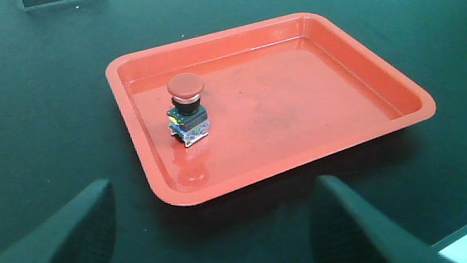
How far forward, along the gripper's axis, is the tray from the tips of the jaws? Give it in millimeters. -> About 388 millimeters.
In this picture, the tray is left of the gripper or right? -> Right.
